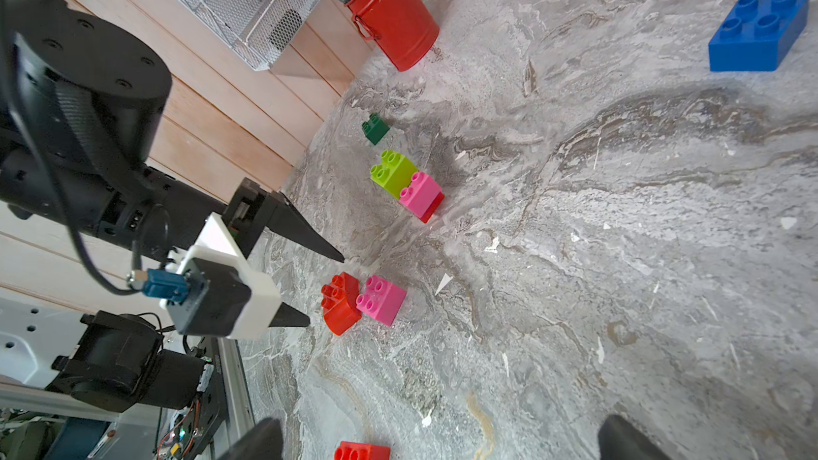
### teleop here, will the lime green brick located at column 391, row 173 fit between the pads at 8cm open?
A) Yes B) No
A)

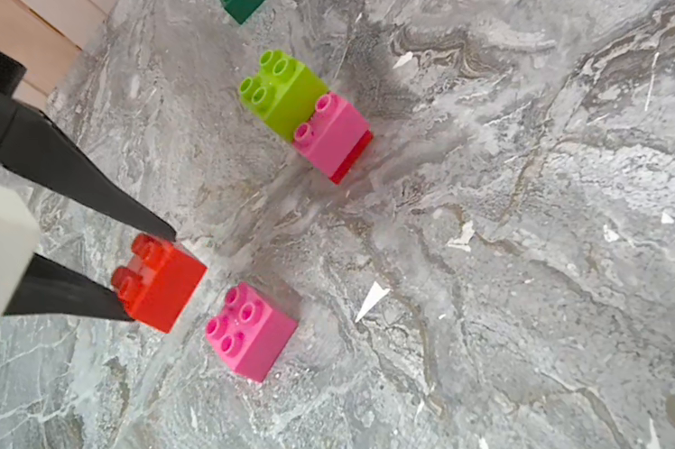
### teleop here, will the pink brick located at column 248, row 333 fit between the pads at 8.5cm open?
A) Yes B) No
A)

